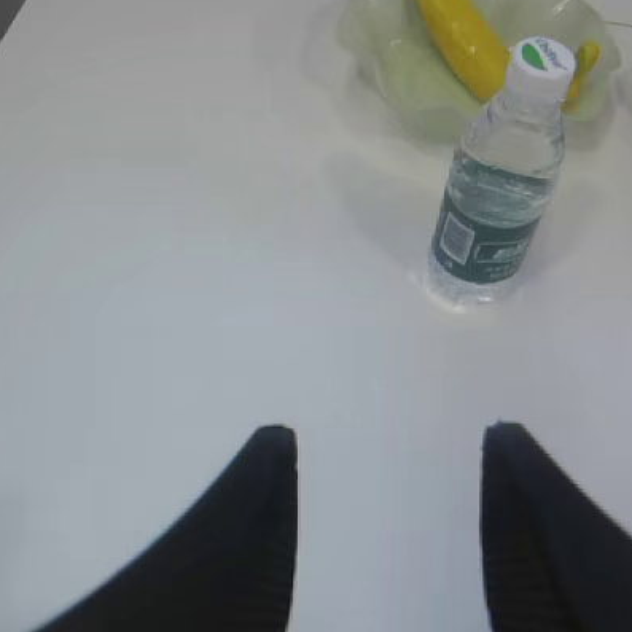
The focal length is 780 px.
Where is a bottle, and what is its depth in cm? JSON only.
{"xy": [508, 158], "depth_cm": 41.3}
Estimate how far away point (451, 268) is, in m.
0.48
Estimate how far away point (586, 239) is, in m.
0.56
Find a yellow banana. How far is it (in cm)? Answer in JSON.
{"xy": [465, 39], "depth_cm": 61.4}
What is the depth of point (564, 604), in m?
0.07
